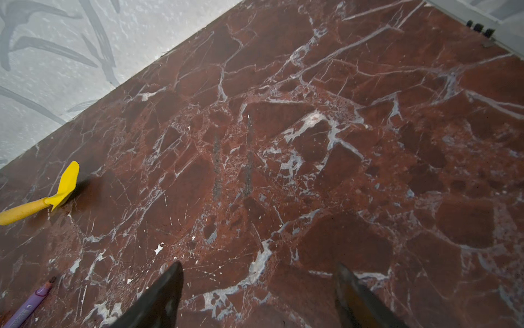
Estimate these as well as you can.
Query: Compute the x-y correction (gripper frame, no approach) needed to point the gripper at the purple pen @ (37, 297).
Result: left by 0.307m / down by 0.186m
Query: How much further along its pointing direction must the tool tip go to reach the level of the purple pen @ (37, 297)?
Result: about 0.095m
